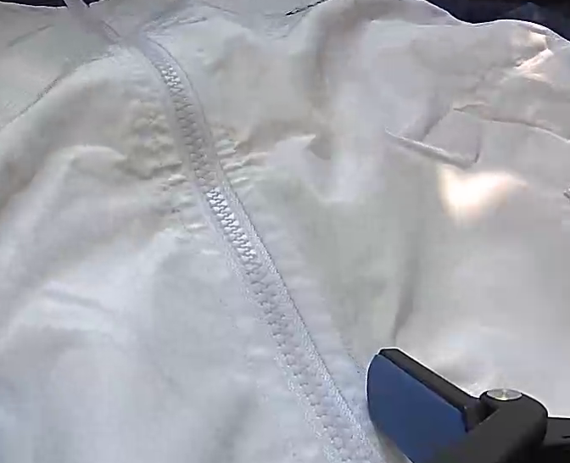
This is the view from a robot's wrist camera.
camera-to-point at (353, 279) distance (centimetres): 17
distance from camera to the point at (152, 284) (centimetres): 16
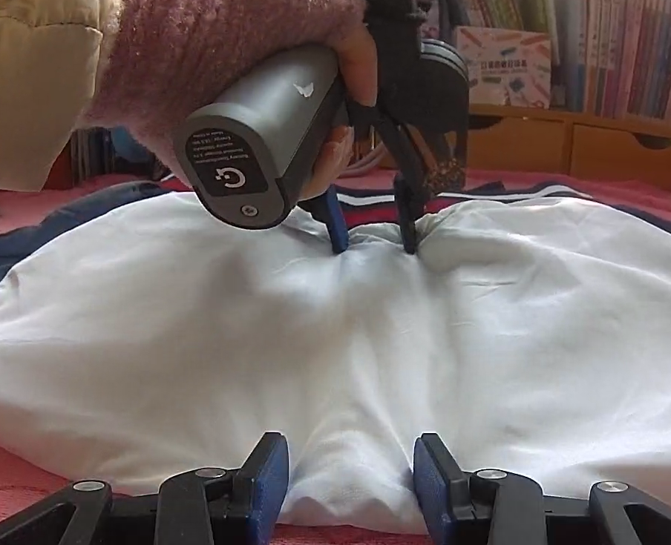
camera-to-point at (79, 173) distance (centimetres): 63
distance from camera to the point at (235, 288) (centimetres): 23
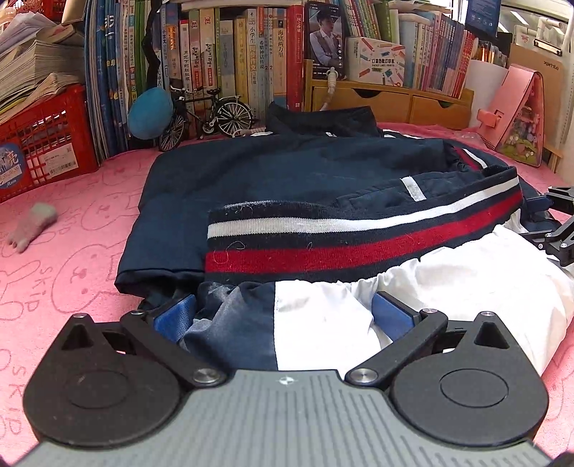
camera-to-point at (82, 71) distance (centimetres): 24
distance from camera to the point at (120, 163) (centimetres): 32
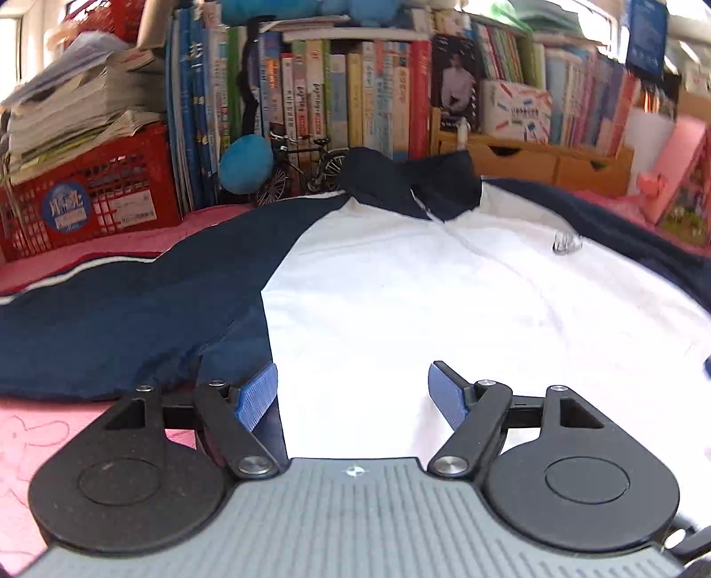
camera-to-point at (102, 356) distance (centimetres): 18
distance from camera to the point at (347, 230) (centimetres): 30
